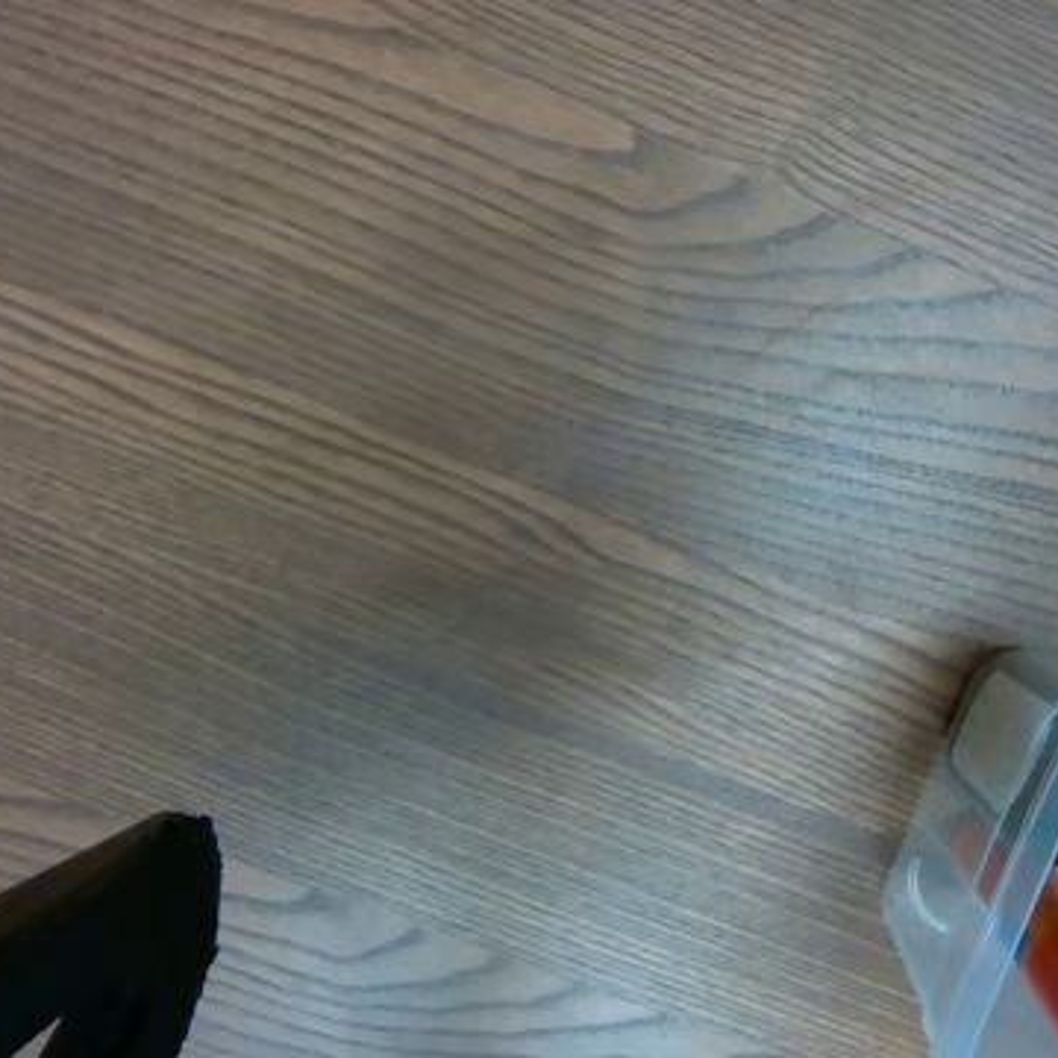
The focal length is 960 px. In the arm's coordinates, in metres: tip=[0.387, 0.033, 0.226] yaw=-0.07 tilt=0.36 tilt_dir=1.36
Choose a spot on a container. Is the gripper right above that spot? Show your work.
Container: pixel (1041, 721)
Where the gripper would land: (633, 564)
Error right in the picture ≈ 0.113 m
Error up in the picture ≈ -0.034 m
Picture right, in the arm's axes = (cos(yaw), sin(yaw)) = (cos(-0.07), sin(-0.07)) = (0.998, -0.070)
Picture up, in the arm's axes = (-sin(yaw), cos(yaw)) = (0.070, 0.998)
Move = error right × picture right + error up × picture up = 0.113 × (0.998, -0.070) + (-0.034) × (0.070, 0.998) = (0.110, -0.042) m
Target = tip + move = (0.387, 0.033) + (0.110, -0.042) = (0.497, -0.009) m
Length of the move = √(0.110² + (-0.042)²) = 0.118 m
Lined up (within 0.02 m)? 0.118 ≥ 0.02, so no
